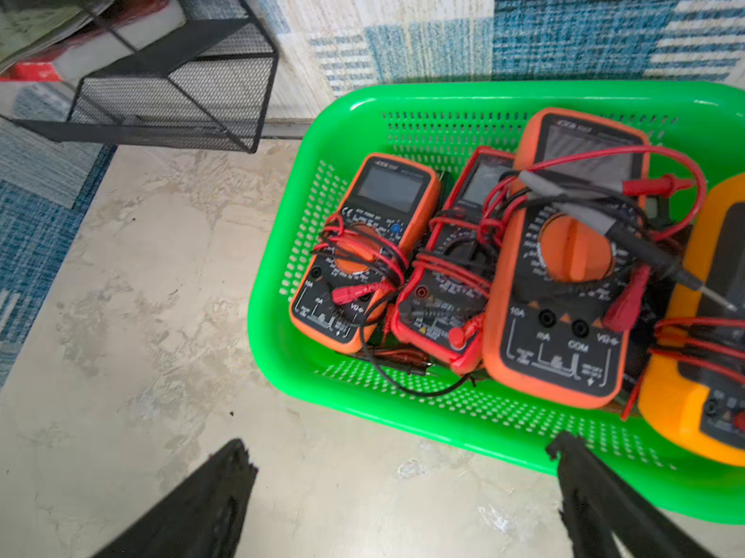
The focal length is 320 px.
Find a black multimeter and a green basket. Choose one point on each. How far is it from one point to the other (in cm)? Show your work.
Black multimeter: at (390, 202), depth: about 28.6 cm
Green basket: at (427, 124), depth: about 30.5 cm
Difference in the image plane: about 8.3 cm
Depth difference = 30.5 - 28.6 = 1.9 cm
Total distance = sqrt(difference in the image plane^2 + depth difference^2) = sqrt(8.3^2 + 1.9^2) = 8.5 cm
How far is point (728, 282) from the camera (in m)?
0.16
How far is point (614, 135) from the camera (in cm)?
21.0
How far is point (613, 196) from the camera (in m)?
0.18
